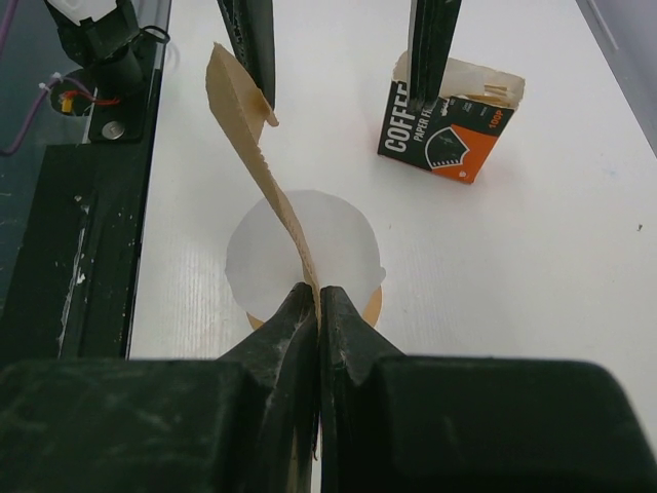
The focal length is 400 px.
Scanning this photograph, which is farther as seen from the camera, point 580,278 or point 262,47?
point 580,278

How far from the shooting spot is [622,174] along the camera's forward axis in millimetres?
546

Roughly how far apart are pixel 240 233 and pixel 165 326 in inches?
8.70

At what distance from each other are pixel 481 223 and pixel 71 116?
57.1 cm

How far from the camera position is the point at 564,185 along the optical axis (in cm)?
53.5

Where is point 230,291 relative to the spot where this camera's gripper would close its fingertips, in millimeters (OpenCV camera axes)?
(-106, 36, 308)

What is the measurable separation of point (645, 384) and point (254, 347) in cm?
51.5

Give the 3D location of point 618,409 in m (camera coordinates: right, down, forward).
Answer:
(0.023, 0.013, 0.031)

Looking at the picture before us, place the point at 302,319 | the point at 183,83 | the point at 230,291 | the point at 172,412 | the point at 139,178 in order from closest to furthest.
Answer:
1. the point at 172,412
2. the point at 302,319
3. the point at 230,291
4. the point at 139,178
5. the point at 183,83

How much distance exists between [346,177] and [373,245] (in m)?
0.260

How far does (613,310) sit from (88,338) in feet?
1.938

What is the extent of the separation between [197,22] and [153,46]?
8.8 cm

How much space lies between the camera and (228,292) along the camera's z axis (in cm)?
45.7

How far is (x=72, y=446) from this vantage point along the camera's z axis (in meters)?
0.029

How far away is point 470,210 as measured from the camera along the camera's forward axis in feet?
1.684

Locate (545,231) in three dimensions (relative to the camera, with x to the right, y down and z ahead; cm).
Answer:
(27.6, -1.5, 50.4)

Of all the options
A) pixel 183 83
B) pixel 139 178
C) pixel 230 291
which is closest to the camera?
pixel 230 291

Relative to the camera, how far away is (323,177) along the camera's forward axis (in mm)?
527

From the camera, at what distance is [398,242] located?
0.491m

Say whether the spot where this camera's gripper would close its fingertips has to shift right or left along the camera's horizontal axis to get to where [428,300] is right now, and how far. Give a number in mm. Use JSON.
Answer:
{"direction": "right", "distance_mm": 120}

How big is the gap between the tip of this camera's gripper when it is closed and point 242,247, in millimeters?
137

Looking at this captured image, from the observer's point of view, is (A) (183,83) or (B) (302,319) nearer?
(B) (302,319)

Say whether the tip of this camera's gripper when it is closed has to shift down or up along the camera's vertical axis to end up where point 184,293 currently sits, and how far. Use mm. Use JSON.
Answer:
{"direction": "down", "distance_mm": 38}

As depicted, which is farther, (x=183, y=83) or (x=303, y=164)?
(x=183, y=83)

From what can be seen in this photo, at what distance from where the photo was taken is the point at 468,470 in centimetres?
2.8

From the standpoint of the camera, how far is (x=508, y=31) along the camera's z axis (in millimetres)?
660

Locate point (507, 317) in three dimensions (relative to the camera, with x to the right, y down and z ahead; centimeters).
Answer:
(20.6, 8.5, 45.6)
